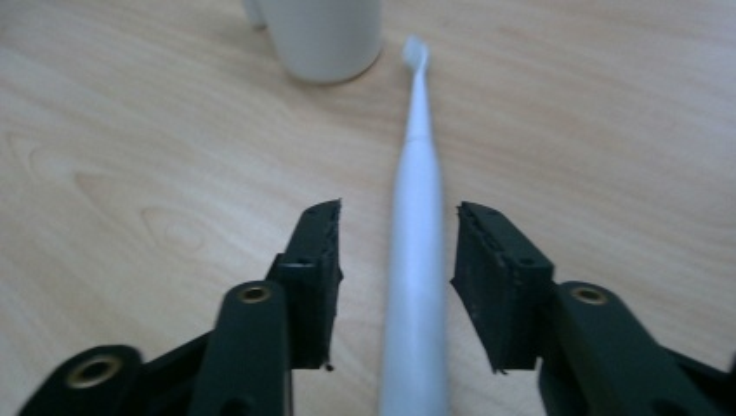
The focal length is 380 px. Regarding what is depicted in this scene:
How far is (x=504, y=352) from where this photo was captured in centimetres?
7.4

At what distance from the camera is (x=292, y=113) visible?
233 millimetres

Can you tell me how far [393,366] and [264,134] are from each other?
15.0 cm

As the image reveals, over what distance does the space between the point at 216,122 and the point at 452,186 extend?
0.149m

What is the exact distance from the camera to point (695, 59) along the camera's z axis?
0.228 metres

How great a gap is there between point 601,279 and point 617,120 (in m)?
0.099

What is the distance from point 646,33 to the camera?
243 mm

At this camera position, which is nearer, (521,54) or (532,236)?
(532,236)

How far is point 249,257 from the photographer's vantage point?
18.7 cm

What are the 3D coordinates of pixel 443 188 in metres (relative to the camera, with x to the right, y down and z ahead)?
(0.040, -0.010, 0.197)

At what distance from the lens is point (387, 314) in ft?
0.529

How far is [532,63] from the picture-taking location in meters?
0.238

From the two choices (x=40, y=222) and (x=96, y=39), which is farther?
(x=96, y=39)

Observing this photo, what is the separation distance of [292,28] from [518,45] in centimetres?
14.6

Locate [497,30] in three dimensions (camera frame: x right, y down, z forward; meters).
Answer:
(0.089, -0.121, 0.257)

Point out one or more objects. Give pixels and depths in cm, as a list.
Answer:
- toothbrush (415, 252): 16.8 cm
- mug (322, 33): 20.9 cm

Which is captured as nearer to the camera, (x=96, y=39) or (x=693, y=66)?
(x=693, y=66)

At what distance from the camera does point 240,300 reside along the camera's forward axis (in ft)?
0.220
